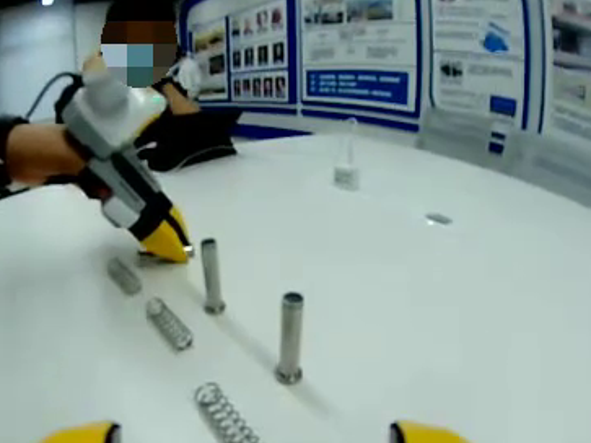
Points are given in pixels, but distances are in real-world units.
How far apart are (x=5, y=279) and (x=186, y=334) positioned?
0.248 metres

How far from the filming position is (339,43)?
2468mm

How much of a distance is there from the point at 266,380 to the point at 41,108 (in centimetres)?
429.0

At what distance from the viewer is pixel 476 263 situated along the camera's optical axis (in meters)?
0.342

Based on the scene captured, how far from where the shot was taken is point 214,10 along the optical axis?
3583mm

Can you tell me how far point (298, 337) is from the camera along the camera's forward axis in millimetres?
179

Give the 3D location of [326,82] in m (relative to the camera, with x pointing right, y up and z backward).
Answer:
(0.277, 1.164, -2.695)

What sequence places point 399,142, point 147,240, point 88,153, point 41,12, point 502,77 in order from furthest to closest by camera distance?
point 41,12 > point 399,142 > point 502,77 > point 147,240 > point 88,153

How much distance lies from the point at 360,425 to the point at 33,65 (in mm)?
4492

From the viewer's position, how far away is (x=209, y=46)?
12.664ft

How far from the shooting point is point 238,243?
36.3 cm

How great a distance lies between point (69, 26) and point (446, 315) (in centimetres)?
462.8

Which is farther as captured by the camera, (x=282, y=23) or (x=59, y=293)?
(x=282, y=23)

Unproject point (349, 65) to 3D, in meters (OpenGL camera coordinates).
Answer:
(0.440, 1.220, -2.473)

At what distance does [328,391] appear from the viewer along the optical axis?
181mm

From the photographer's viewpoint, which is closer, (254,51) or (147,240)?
(147,240)

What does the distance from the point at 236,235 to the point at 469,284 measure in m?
0.253

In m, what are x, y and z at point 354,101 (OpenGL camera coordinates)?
(0.469, 0.939, -2.548)

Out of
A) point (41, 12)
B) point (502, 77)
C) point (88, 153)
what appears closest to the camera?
point (88, 153)

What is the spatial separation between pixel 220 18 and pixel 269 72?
119.6 cm

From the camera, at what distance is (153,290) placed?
271 mm

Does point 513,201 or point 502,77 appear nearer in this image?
point 513,201

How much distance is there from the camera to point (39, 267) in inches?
11.69
